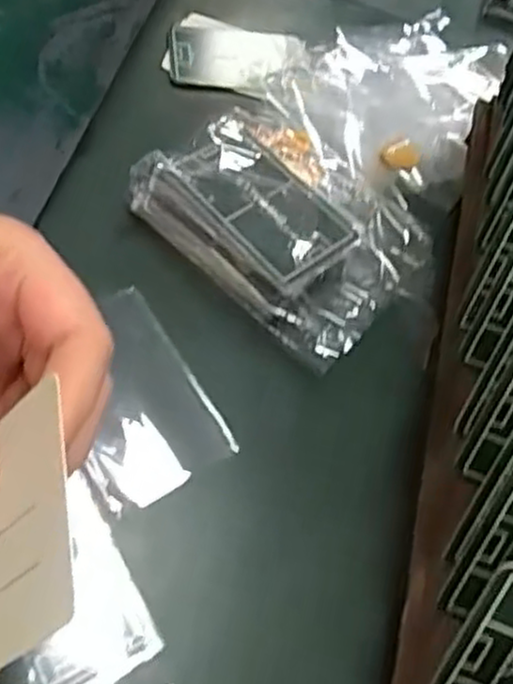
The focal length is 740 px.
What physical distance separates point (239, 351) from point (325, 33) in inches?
9.42

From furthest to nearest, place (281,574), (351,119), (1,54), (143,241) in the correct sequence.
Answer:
(1,54), (351,119), (143,241), (281,574)

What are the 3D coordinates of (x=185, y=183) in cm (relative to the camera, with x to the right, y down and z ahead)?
(-3.3, -7.3, 33.7)

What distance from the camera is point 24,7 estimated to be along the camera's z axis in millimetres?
1523

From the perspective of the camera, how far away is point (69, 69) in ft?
4.594

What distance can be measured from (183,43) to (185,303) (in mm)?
177

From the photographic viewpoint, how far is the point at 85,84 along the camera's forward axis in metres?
1.383

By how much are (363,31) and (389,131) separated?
9.7cm

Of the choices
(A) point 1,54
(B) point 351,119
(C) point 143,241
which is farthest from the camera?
(A) point 1,54

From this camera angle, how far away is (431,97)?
435 millimetres

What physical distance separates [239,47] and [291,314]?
197mm

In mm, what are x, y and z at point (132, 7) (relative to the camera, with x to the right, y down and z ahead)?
(-289, -789, 1656)

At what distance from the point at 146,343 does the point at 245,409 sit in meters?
0.054

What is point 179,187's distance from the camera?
33.8 centimetres

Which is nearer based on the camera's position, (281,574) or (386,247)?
(281,574)

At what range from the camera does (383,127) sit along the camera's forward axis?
419mm

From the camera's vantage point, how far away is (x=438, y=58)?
1.510 ft

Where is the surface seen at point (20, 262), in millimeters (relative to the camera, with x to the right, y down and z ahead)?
(-66, -22, 202)

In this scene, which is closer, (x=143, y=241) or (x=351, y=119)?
(x=143, y=241)

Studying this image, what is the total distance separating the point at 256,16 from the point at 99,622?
37.4 cm

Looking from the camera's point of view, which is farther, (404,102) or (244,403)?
(404,102)

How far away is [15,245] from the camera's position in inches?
8.05

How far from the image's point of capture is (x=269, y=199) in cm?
34.2
